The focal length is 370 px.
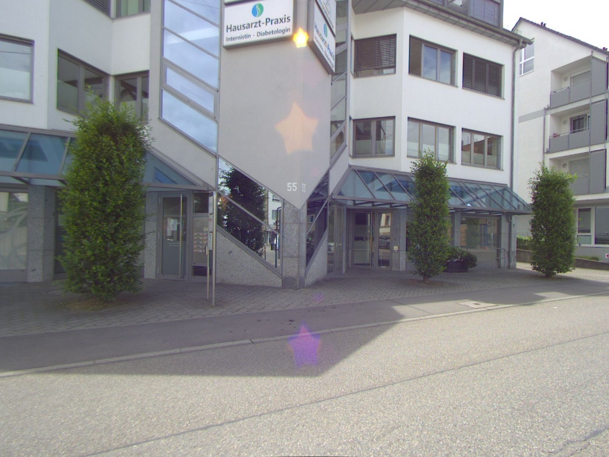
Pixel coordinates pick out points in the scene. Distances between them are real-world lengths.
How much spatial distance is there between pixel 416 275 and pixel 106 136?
9.54m

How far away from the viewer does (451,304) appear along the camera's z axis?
8.05 meters

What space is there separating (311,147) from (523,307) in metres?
6.23

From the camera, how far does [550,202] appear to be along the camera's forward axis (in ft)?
43.9

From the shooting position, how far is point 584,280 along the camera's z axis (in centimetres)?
1226

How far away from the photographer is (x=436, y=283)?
35.2ft

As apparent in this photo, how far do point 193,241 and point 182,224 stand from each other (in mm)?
1977

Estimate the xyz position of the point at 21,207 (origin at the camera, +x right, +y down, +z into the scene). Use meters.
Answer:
(-7.35, -0.52, 10.01)

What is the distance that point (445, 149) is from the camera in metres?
16.3

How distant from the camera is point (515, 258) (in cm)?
2151

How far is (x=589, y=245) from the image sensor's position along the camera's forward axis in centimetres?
2483

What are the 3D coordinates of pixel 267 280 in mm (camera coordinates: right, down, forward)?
(-940, 1273, 9511)

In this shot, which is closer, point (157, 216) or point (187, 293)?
point (187, 293)

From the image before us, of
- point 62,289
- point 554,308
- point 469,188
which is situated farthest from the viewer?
point 469,188

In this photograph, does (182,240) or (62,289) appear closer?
(62,289)

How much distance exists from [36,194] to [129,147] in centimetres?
411

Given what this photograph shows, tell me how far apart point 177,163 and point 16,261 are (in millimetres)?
4741

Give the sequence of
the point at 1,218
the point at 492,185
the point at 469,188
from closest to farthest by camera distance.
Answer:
1. the point at 1,218
2. the point at 469,188
3. the point at 492,185

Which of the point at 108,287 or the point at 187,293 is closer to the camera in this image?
the point at 108,287

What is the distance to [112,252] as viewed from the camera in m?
7.48

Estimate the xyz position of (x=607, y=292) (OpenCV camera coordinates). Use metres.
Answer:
(8.29, 1.69, 9.98)

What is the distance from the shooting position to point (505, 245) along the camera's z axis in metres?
17.6

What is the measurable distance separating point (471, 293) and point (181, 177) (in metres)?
8.24
